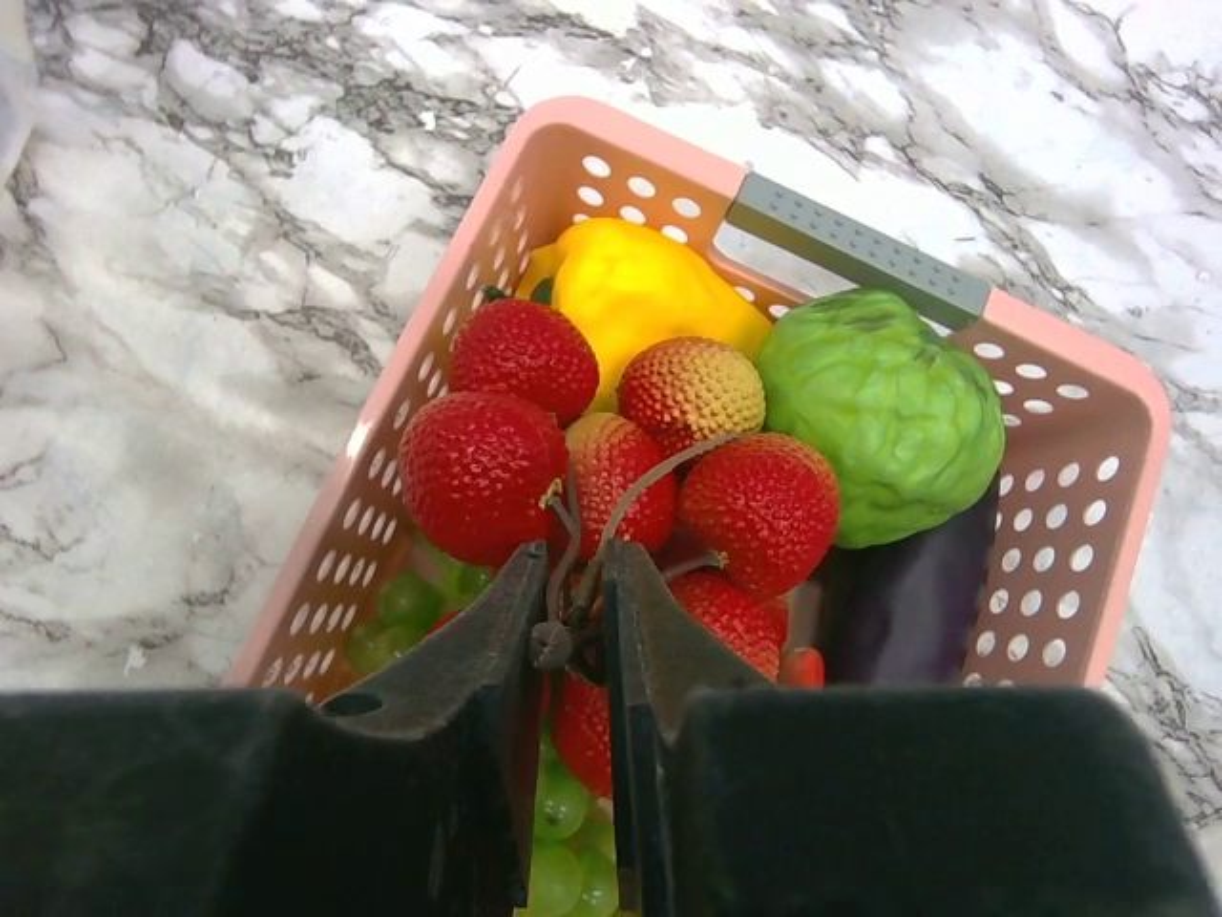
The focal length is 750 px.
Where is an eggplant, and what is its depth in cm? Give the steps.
Location: (902, 600)
Edges: (816, 581), (984, 581)
Apparent span = 984 - 816 = 168 px
Real span ≈ 5.5 cm
Depth = focal length × real span / apparent span = 750 × 5.5 / 168 = 24.6 cm
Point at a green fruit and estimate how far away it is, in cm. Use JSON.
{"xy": [902, 409], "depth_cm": 18.6}
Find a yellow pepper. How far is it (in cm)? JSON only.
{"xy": [634, 287], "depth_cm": 21.5}
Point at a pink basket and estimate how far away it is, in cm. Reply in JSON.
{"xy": [1089, 415], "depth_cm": 23.4}
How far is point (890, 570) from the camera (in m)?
0.24
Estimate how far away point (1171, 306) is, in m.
0.32
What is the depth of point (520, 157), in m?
0.21
